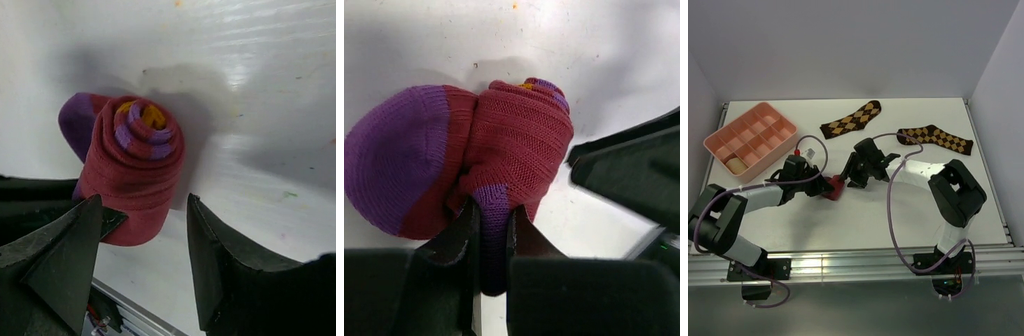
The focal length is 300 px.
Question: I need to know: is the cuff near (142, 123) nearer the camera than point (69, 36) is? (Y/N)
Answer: Y

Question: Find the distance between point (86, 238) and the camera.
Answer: 11.7 cm

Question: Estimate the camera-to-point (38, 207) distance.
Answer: 17.0 cm

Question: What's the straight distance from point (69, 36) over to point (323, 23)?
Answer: 15.2 cm

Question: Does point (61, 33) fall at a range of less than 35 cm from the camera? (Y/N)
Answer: Y

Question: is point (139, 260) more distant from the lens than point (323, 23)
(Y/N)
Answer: Y

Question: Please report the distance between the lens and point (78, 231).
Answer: 10.4 cm

